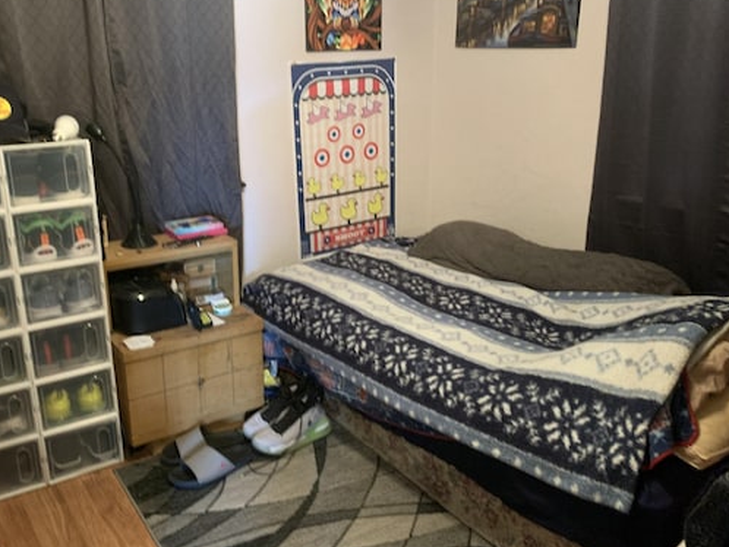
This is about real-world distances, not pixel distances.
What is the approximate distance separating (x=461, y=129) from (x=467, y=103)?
13 centimetres

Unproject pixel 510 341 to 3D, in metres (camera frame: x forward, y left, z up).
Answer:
(2.34, -0.48, -0.22)

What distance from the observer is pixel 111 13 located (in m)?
2.46

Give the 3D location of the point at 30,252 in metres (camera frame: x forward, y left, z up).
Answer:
(2.16, 1.04, 0.07)

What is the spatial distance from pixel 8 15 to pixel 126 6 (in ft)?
1.30

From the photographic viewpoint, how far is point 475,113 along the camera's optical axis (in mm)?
3380

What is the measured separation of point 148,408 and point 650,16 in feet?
7.49

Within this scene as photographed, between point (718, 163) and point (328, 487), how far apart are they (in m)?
1.74

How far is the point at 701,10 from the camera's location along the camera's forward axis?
8.01ft

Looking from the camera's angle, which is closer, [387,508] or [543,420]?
[543,420]

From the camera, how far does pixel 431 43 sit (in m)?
3.48

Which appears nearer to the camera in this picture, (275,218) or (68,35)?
(68,35)

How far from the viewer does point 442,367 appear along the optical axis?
7.23 ft

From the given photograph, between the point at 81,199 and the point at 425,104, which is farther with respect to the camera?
the point at 425,104

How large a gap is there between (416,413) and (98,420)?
43.6 inches

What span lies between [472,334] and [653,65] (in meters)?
1.20

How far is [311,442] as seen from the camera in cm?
263

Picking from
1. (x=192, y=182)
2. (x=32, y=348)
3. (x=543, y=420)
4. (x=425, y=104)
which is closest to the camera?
(x=543, y=420)

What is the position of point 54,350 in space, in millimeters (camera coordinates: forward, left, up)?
(2309, 1031, -256)

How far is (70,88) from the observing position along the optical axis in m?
2.45

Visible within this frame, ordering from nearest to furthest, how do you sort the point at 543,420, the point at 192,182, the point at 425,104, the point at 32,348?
the point at 543,420
the point at 32,348
the point at 192,182
the point at 425,104

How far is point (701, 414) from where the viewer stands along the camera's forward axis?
1.76 meters

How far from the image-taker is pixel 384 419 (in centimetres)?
239
